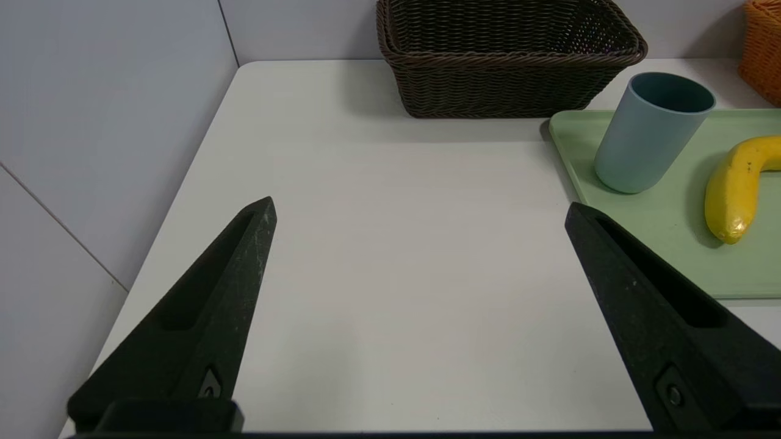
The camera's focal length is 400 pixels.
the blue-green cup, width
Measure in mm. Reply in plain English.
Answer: The estimated width of the blue-green cup is 70 mm.
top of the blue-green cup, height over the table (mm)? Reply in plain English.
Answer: Measured up from the table, the highest point of the blue-green cup is at 107 mm.
